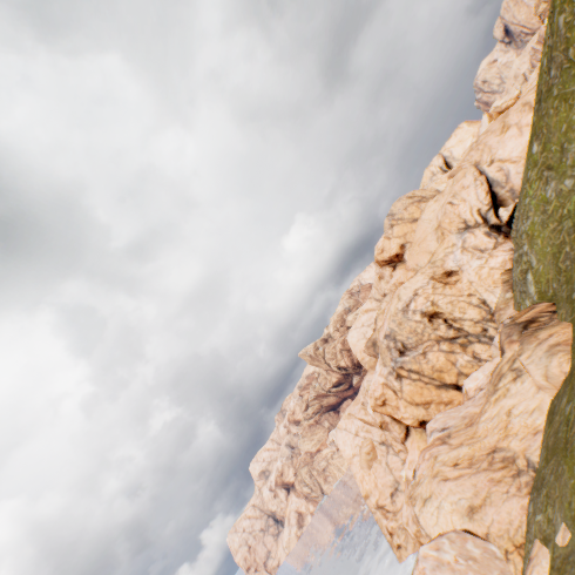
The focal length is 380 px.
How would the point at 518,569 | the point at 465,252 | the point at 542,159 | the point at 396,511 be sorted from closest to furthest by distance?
the point at 518,569, the point at 542,159, the point at 465,252, the point at 396,511

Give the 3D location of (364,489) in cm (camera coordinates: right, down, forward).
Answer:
(1520, 3969, 7318)

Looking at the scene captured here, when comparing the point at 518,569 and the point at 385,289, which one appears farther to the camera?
the point at 385,289

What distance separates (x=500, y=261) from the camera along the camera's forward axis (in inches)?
1875

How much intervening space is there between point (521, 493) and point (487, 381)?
15303 mm

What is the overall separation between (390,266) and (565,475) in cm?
5869

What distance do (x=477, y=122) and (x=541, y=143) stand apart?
49456mm

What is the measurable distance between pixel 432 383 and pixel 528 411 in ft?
76.6

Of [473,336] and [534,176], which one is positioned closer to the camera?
[534,176]

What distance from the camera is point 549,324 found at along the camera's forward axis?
29.7 meters

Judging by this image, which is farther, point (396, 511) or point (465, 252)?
point (396, 511)

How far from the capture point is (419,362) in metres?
49.7

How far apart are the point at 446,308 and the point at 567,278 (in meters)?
19.4

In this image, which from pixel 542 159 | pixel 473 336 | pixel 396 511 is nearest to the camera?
pixel 542 159

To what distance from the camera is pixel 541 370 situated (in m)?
25.5

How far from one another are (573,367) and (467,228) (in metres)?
32.5

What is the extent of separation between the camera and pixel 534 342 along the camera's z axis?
27.6m

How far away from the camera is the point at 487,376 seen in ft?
125

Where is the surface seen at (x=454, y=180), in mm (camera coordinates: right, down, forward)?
(23172, -14683, 55014)

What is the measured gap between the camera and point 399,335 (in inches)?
2068

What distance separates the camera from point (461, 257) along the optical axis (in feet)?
169

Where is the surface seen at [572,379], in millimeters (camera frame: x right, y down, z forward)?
(15604, 5130, 21836)

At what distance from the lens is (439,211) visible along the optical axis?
183ft
